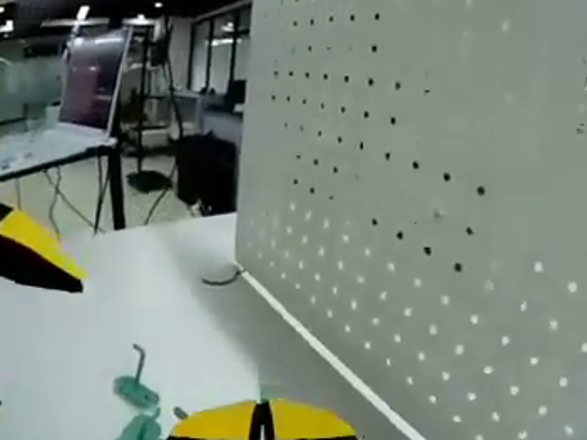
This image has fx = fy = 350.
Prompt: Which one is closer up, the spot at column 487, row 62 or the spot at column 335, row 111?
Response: the spot at column 487, row 62

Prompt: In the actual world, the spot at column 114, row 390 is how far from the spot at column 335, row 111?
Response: 30.5 centimetres

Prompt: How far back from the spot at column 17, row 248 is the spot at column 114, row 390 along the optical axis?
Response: 13.7 centimetres

